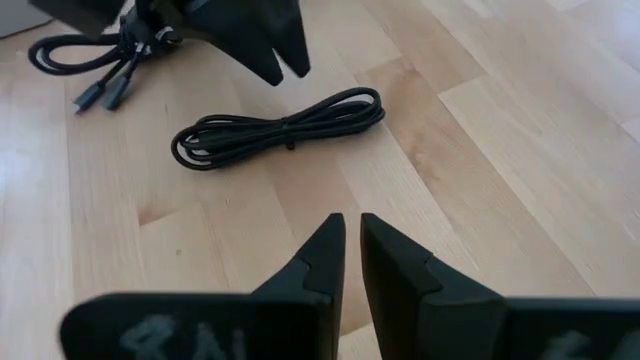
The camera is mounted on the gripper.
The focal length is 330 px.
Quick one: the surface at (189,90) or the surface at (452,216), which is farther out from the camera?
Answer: The surface at (189,90), it's more distant.
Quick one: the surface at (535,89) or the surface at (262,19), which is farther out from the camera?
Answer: The surface at (535,89), it's more distant.
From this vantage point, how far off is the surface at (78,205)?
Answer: 23.9 centimetres, roughly.
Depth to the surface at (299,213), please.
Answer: Roughly 22.1 centimetres from the viewpoint.
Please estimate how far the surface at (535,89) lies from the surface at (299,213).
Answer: 21.0 centimetres or so.
